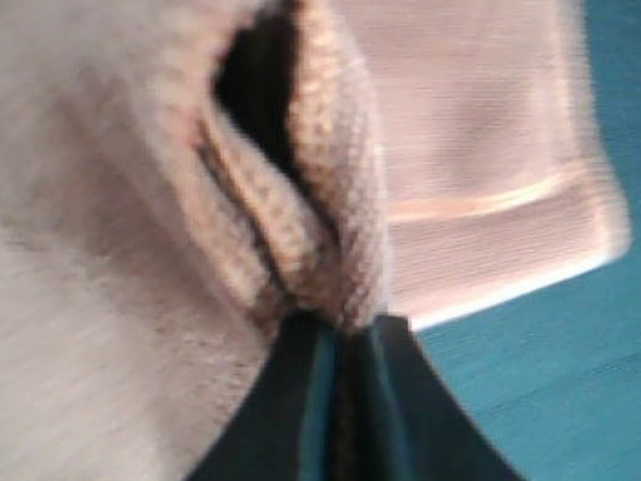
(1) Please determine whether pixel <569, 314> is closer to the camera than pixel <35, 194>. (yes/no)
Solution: no
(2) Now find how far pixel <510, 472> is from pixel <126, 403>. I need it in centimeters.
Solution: 14
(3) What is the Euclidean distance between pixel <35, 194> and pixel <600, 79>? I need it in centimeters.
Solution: 17
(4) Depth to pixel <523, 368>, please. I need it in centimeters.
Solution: 28
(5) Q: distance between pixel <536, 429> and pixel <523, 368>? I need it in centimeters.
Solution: 2
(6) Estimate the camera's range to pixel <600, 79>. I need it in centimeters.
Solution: 27
